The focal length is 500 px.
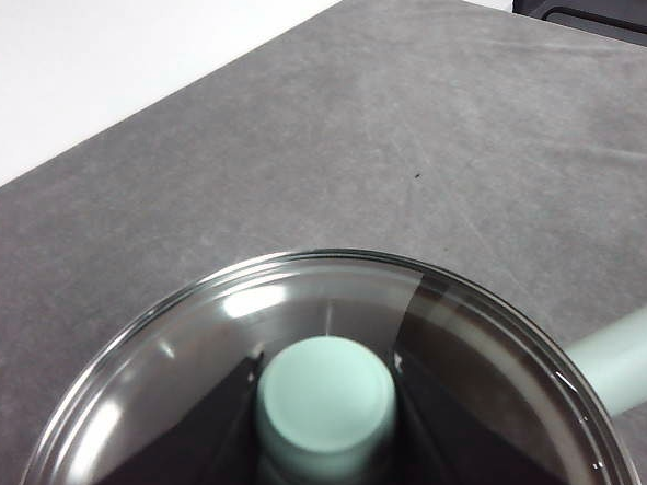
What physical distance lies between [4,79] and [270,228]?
25.1cm

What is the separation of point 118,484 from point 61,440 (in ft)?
0.28

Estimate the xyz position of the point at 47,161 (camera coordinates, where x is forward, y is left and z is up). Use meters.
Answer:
(0.464, 0.255, 0.075)

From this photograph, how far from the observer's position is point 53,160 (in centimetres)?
46.5

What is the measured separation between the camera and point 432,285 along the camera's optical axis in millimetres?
175

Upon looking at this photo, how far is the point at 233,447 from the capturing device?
8.9cm

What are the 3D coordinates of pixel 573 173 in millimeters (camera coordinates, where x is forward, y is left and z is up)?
(439, -220, 61)

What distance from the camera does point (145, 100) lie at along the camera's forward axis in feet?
1.72

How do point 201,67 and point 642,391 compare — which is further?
point 201,67

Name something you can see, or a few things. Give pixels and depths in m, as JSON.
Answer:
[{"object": "mint-green knob", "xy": [327, 393], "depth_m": 0.101}]

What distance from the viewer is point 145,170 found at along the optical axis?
0.45 meters

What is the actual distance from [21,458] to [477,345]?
26.1 cm

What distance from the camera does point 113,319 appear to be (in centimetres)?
34.1

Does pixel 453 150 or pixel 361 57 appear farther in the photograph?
pixel 361 57

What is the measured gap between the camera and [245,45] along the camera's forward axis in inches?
23.72

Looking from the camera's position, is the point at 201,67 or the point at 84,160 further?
the point at 201,67

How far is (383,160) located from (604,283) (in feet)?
0.68

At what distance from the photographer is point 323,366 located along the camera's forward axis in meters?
0.11
